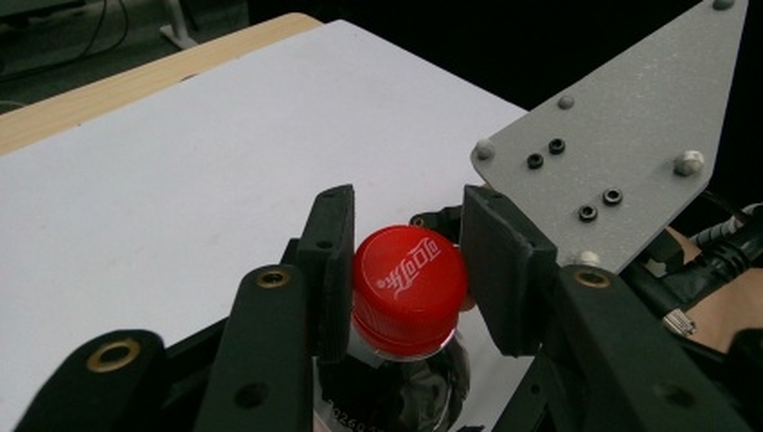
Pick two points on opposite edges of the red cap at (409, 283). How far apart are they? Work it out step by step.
Real size ~ 3.8 cm
Opposite edges: (407, 361), (411, 226)
Size in pixels = sqrt((411 - 407)**2 + (361 - 226)**2) = 135 px
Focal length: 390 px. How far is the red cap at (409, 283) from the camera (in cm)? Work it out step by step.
Depth = focal length * real size / size in pixels = 390 * 3.8 / 135 = 11.0 cm
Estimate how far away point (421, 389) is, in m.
0.126
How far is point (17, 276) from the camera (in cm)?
29.1
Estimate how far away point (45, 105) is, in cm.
43.1
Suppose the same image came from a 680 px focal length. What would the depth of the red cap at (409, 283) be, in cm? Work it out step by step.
Depth = focal length * real size / size in pixels = 680 * 3.8 / 135 = 19.1 cm
